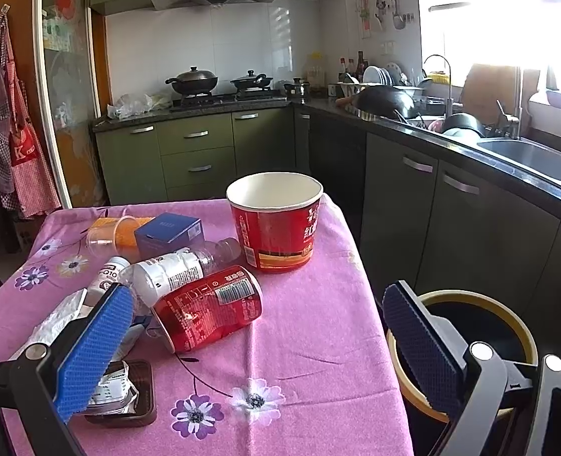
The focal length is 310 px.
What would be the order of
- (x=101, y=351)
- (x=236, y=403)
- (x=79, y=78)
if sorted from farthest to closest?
(x=79, y=78) → (x=236, y=403) → (x=101, y=351)

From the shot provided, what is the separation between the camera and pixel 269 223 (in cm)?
38.4

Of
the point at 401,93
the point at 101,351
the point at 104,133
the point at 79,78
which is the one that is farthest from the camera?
the point at 104,133

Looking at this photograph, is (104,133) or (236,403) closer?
(236,403)

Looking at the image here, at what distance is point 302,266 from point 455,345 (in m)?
0.370

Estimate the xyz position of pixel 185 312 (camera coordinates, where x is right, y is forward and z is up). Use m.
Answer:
(-0.089, 0.279, -0.082)

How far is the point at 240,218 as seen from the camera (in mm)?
400

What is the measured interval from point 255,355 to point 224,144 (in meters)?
1.726

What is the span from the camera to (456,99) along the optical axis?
48.46 inches

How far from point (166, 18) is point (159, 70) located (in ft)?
1.415

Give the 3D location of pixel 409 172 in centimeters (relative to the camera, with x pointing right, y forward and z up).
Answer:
(40.8, 90.4, 16.7)

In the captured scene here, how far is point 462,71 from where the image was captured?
1.185 meters

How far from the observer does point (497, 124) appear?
34.91 inches

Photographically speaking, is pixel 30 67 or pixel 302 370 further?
pixel 30 67

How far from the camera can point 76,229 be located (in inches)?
21.80

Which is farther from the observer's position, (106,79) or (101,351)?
(106,79)

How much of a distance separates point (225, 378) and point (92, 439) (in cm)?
15.0

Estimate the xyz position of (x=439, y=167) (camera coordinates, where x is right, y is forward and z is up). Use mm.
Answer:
(442, 761, 157)

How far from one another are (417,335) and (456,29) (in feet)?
5.505

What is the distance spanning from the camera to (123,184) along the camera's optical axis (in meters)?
1.809

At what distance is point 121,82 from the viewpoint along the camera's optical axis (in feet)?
6.370

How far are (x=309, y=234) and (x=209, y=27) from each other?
2216 mm

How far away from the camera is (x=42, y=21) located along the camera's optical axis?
2.806ft
